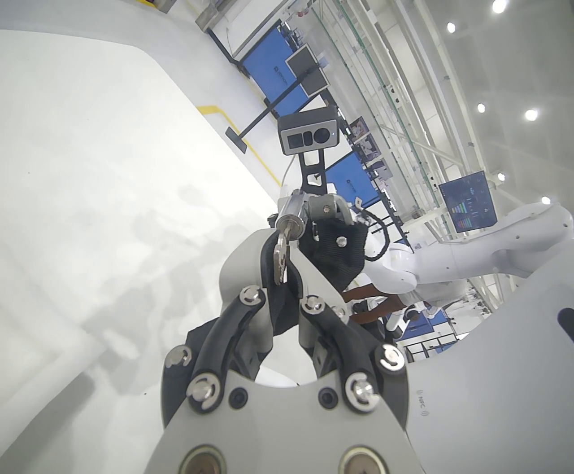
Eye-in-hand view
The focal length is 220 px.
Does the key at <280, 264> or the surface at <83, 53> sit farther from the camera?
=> surface at <83, 53>
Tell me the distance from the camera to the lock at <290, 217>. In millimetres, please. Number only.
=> 146
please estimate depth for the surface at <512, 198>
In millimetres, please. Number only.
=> 3526
